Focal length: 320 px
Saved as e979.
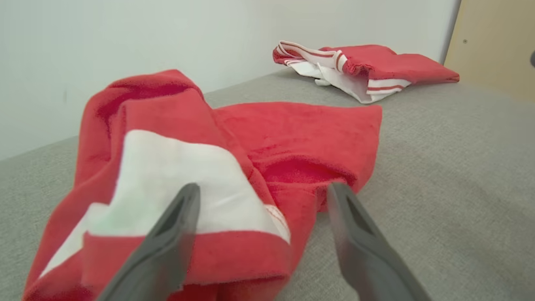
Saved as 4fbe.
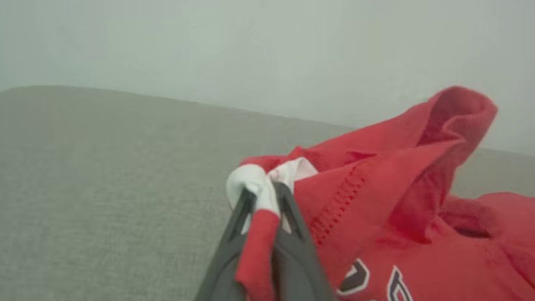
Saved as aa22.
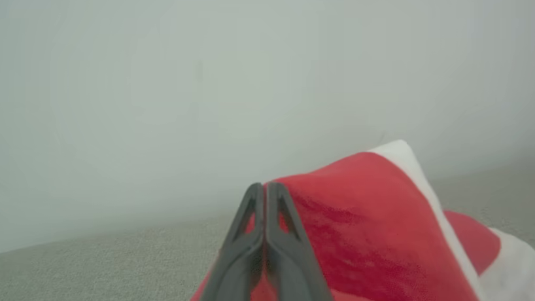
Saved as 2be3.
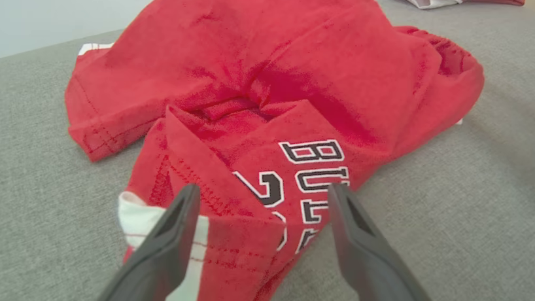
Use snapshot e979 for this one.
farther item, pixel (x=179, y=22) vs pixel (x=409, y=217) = pixel (x=179, y=22)
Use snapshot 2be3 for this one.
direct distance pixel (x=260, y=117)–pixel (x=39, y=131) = 0.146 m
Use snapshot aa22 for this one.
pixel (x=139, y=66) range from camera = 0.419 m
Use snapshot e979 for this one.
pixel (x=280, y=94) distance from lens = 0.443 m
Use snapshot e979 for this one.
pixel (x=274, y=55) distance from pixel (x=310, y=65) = 0.073 m
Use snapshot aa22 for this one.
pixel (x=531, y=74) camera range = 0.509 m
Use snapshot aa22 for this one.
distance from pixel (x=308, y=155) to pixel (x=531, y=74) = 0.377 m
